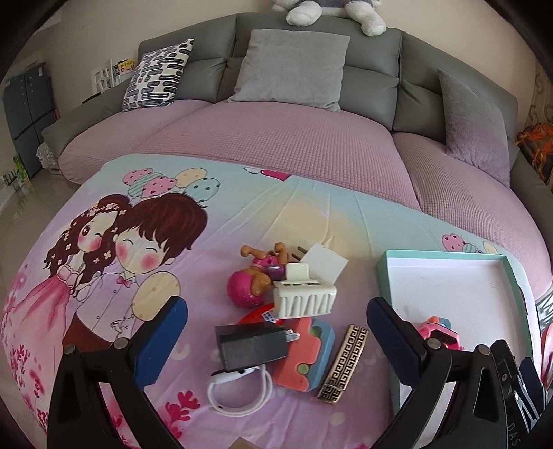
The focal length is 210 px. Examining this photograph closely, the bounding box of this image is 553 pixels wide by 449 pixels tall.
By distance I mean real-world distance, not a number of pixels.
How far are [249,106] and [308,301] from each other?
66.3 cm

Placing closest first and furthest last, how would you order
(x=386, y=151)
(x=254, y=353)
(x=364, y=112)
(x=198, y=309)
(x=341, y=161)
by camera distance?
1. (x=254, y=353)
2. (x=198, y=309)
3. (x=341, y=161)
4. (x=386, y=151)
5. (x=364, y=112)

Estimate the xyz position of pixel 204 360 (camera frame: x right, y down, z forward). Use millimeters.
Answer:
(-67, 116, 168)

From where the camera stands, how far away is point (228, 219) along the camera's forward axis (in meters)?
0.276

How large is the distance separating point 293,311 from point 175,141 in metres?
0.499

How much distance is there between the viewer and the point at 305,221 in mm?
279

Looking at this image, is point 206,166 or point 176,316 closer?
point 176,316

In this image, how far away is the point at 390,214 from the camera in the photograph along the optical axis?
0.298 metres

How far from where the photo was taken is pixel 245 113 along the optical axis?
553 millimetres

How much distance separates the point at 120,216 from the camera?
26.9cm

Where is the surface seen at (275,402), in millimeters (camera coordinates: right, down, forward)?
(0, 146, 147)

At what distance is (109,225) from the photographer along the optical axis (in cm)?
25.7

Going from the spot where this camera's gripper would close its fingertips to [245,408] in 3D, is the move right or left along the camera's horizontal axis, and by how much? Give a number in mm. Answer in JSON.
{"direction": "left", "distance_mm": 25}

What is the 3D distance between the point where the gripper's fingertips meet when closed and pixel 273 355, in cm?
5.3

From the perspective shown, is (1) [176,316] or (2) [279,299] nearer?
(1) [176,316]

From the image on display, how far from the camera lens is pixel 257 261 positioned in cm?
21.4

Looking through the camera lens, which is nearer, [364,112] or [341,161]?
[341,161]

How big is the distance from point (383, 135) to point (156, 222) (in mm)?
683

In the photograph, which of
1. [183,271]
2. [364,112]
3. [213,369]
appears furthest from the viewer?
[364,112]

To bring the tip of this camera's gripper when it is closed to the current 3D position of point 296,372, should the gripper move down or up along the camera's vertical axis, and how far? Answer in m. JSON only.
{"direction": "down", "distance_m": 0.078}

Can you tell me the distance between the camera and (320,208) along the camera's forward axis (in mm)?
296

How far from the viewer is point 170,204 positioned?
11.44 inches

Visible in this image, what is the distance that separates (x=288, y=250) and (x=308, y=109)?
22.08 inches

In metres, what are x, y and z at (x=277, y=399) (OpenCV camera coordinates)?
(0.002, 0.144, 0.149)

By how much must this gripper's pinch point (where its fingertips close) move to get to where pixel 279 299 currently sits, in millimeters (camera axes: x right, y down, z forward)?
(3, 15, 38)

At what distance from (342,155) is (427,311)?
0.348 metres

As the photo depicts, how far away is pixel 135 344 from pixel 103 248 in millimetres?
262
